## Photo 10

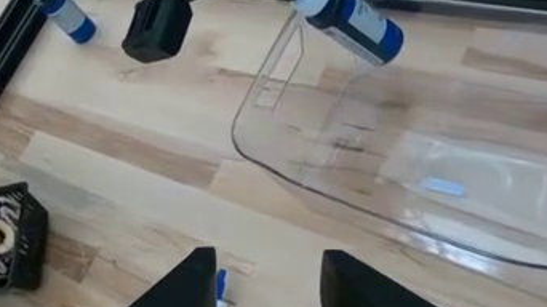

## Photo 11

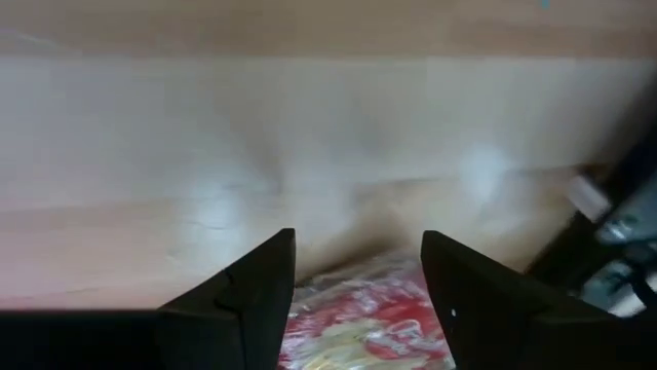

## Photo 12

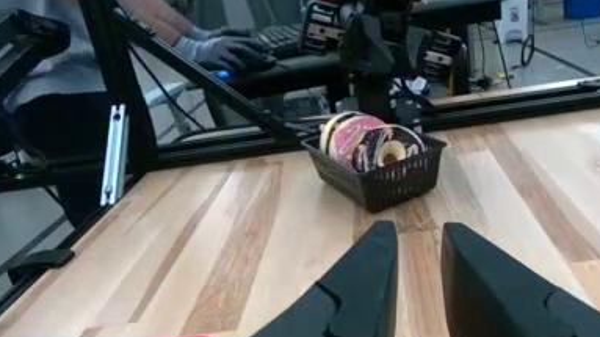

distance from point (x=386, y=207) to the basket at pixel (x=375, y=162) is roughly 0.05 m
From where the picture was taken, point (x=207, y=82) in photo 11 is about 0.09 m away.
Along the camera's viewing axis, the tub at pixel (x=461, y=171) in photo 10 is 0.42 m out.
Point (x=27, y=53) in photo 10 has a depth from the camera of 0.70 m.
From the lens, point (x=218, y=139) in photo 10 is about 0.52 m away.
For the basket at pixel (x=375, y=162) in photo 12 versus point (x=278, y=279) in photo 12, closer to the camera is point (x=278, y=279) in photo 12.
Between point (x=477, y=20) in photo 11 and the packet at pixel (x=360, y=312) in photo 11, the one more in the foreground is point (x=477, y=20) in photo 11.
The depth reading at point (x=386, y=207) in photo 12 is 0.54 m.
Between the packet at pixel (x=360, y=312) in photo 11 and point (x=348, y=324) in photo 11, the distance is 0.01 m.
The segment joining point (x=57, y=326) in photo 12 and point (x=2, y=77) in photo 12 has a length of 0.55 m.
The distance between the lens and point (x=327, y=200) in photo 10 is 0.45 m.
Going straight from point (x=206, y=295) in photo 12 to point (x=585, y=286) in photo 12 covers 0.31 m.
